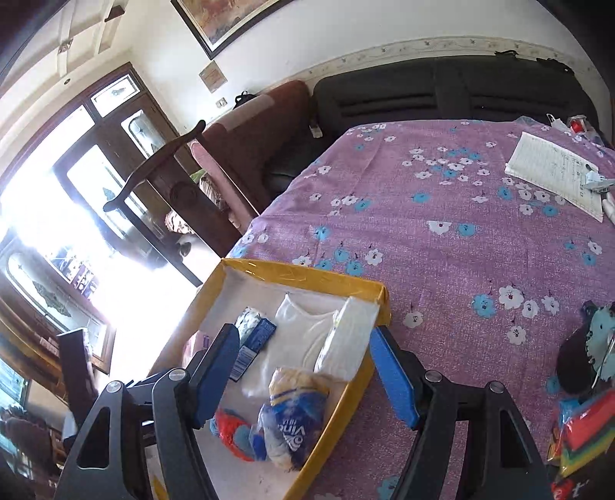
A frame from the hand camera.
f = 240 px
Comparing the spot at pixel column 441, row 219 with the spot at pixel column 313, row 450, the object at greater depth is the spot at pixel column 441, row 219.
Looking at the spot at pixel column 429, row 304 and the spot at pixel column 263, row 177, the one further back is the spot at pixel column 263, row 177.
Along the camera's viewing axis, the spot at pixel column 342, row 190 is 0.383 m out.
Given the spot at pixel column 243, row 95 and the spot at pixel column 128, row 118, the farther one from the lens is the spot at pixel column 128, row 118.
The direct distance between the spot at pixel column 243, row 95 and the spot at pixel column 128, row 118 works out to 1.769 m.
